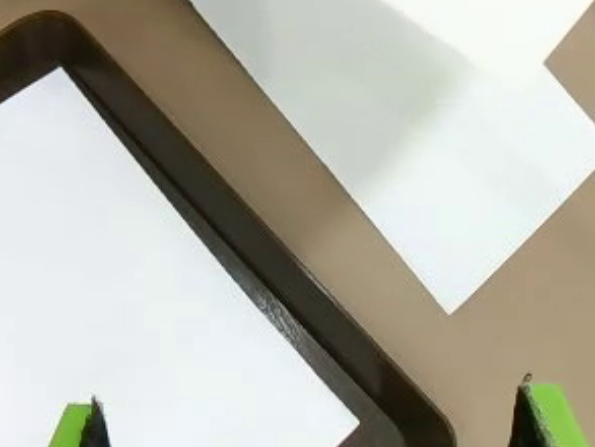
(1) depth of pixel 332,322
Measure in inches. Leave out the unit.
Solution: 17.7
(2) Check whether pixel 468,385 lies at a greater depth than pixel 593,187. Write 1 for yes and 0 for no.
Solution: 0
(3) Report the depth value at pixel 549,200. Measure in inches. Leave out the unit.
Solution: 20.8
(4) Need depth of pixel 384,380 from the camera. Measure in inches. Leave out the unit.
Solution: 17.6
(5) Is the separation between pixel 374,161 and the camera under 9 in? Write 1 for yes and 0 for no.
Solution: 0
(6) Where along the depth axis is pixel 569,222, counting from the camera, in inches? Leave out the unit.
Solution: 20.8
